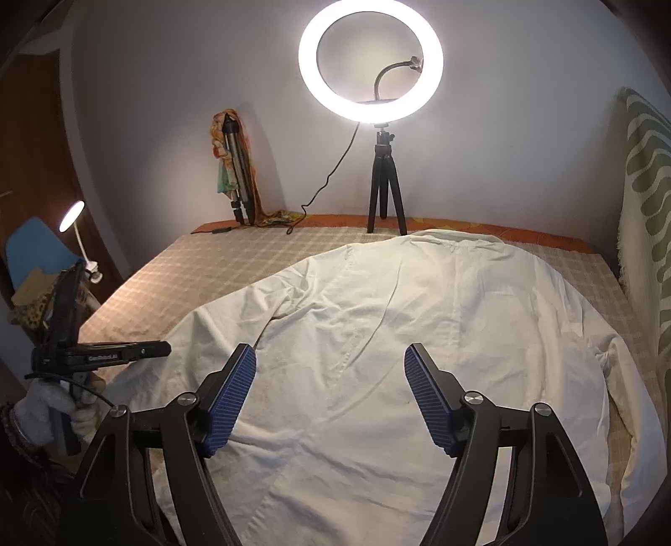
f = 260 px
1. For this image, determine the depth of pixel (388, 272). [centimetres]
Around 39.2 cm.
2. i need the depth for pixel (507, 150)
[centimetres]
Around 38.5 cm.
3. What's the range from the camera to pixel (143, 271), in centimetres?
Around 62.6 cm.
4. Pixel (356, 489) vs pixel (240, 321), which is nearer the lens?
Pixel (356, 489).
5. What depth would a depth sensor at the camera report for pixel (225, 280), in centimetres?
Around 47.1 cm.
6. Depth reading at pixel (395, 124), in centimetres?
Around 45.3 cm.
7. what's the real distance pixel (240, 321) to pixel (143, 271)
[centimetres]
Around 52.5 cm.
